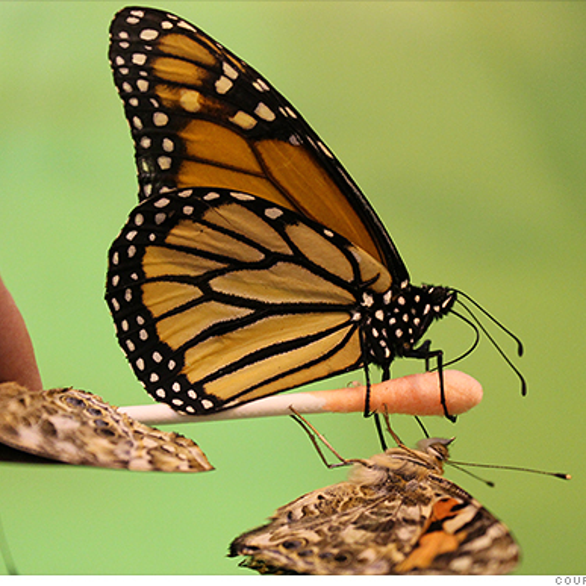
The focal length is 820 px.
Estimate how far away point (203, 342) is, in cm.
12.1
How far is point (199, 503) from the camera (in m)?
0.16
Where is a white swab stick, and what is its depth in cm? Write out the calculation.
Location: (341, 402)
Endpoints: (123, 411), (480, 389)
Size in the image = sqrt((480 - 123)^2 + (411 - 389)^2) = 358 px
Real size ≈ 4.6 cm
Depth = focal length * real size / size in the image = 820 * 4.6 / 358 = 10.5 cm
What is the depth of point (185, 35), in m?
0.12
